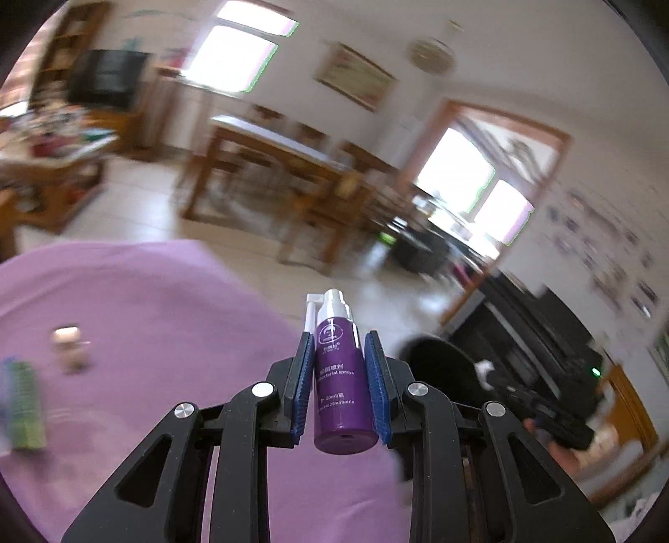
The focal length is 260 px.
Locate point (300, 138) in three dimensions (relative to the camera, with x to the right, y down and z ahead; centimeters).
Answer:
(-43.6, -179.1, 287.2)

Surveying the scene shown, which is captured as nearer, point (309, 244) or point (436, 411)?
point (436, 411)

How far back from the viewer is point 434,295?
297.4 centimetres

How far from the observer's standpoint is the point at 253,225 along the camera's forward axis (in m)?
2.070

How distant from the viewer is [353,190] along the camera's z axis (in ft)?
5.394

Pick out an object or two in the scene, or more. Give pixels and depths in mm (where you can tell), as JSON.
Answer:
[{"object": "purple tablecloth", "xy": [146, 334], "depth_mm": 203}, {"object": "green gum pack", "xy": [23, 409]}, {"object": "bin", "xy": [435, 368], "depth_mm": 492}, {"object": "purple spray bottle", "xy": [341, 384], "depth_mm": 94}]

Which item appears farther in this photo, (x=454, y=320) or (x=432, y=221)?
(x=432, y=221)

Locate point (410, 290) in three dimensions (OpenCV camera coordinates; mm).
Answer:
(798, 99, 2683)

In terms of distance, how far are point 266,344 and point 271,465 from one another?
0.136 metres

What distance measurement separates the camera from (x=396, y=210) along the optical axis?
9.049 feet

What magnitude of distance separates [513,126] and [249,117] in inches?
119.33

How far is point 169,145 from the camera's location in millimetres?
2300

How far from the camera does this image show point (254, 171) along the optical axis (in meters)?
2.795

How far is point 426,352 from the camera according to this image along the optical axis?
47.0cm

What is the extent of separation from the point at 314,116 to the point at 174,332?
3286 millimetres

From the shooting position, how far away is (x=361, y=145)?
316.1 centimetres

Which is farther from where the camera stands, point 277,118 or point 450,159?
point 450,159

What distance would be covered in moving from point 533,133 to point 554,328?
2.100 m
